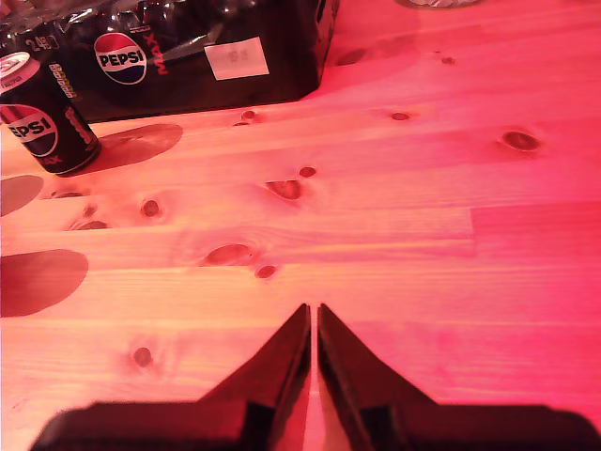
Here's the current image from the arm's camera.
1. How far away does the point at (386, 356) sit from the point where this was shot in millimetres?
259 mm from the camera.
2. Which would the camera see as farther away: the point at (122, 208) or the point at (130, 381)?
The point at (122, 208) is further away.
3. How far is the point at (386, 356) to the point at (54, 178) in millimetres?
roughly 414 mm
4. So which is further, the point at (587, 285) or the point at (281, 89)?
The point at (281, 89) is deeper.
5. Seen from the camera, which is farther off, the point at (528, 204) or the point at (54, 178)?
The point at (54, 178) sits farther back.
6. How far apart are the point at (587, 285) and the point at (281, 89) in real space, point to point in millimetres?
That's roughly 337 mm.
